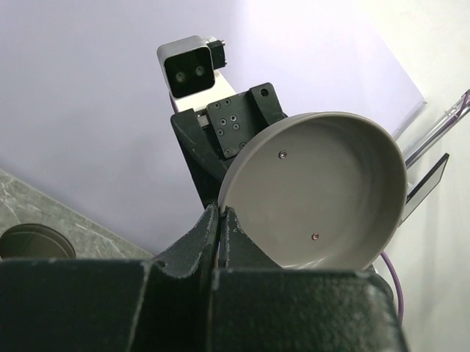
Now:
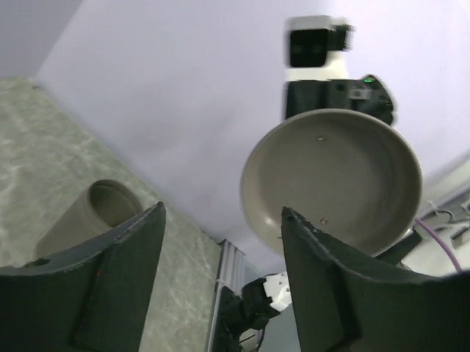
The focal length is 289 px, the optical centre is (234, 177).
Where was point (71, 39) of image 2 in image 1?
out of view
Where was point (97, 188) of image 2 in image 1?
[14, 235]
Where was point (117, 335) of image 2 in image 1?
on the gripper
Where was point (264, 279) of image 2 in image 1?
hidden
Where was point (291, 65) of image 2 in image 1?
moved
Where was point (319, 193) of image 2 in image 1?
moved
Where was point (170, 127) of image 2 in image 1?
[101, 155]
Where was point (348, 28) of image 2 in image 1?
moved
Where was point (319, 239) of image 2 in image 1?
on the gripper
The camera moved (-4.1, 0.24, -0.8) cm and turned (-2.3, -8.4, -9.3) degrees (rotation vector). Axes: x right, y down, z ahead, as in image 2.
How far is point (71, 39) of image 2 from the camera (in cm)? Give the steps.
Same point in image 1: out of view, so can't triangulate
Depth by eye ~ 71.4 cm
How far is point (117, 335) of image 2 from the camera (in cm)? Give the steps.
Same point in image 1: it moves with the camera, so can't triangulate
Depth by eye ~ 9.2 cm
